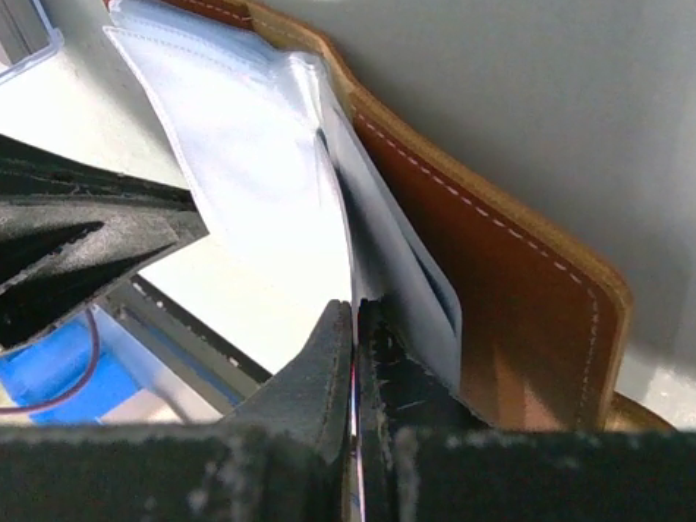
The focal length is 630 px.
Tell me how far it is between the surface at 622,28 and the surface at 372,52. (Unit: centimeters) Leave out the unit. 4.9
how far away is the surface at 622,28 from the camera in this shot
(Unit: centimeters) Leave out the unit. 8.2
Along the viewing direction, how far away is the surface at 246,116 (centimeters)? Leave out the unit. 15.7
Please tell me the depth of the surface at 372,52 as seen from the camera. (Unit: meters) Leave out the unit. 0.118
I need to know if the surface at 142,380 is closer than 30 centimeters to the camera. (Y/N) N
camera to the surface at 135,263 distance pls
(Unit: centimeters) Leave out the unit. 21.9
